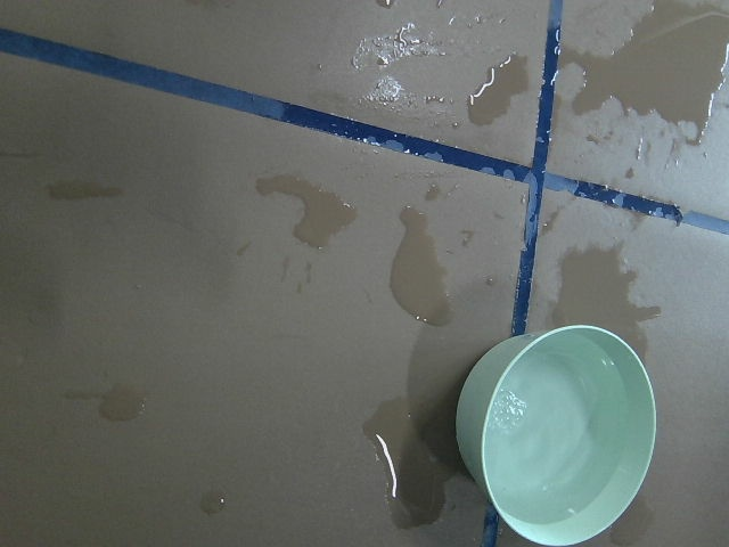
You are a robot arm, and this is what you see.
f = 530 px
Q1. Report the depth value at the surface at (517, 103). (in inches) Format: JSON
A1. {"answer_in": 13}

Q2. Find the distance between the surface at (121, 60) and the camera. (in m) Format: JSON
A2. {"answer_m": 0.24}

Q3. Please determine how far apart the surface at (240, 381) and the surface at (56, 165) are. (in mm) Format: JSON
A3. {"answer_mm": 129}

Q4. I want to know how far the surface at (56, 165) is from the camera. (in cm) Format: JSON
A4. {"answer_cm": 23}

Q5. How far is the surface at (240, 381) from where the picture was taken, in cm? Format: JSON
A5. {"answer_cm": 26}

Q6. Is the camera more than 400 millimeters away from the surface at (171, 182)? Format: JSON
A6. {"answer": false}

